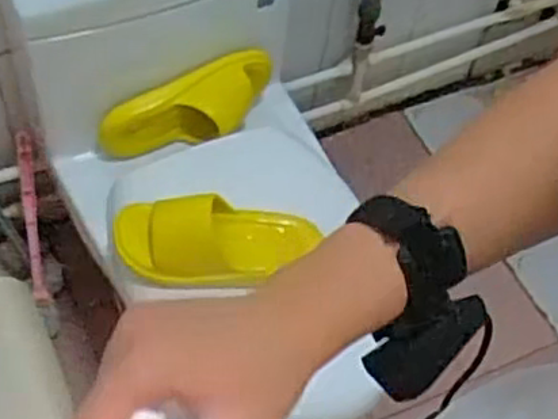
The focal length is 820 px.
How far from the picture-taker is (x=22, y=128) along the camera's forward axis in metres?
1.267

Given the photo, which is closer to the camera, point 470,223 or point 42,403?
point 470,223

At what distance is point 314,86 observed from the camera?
1.511 metres

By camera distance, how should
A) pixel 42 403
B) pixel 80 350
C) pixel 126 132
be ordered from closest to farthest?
pixel 42 403, pixel 126 132, pixel 80 350

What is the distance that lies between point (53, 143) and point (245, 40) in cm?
31.3

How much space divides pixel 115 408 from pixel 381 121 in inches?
57.45

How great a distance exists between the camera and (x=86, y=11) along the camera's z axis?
1025mm

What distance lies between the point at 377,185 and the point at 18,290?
90.8 centimetres

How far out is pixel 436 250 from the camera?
0.419m

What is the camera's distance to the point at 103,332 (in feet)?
4.726

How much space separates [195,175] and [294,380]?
85.0 cm

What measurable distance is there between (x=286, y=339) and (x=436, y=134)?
4.903 feet

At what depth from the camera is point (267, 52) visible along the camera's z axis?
1.238m

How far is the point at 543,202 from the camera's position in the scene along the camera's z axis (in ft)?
1.420

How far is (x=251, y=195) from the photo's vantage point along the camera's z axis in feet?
4.041

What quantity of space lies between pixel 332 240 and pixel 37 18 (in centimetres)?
71.1

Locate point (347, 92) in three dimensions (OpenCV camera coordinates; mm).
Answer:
(123, -214, 1577)

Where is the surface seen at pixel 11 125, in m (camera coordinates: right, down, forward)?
(-0.417, -0.130, 1.252)

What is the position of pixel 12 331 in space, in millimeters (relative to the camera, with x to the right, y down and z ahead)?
(-361, 164, 1067)

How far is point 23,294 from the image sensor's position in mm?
1107

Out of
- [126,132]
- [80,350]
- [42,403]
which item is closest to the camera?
[42,403]

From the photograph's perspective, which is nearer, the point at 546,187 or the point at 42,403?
the point at 546,187
